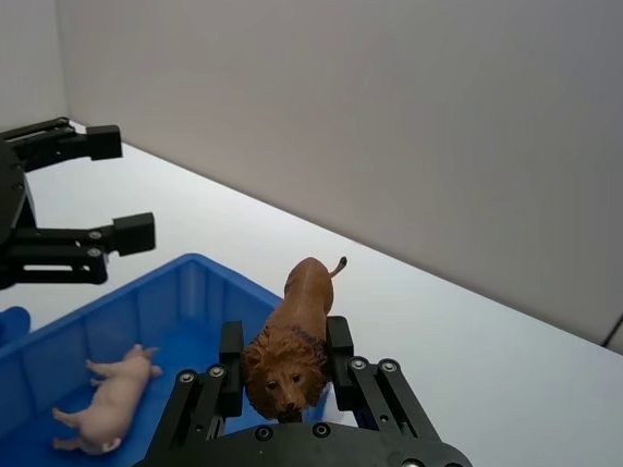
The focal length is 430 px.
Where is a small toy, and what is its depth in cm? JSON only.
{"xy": [104, 425], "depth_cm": 28.6}
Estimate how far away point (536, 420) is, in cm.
36.3
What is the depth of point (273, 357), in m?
0.155
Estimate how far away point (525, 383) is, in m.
0.396
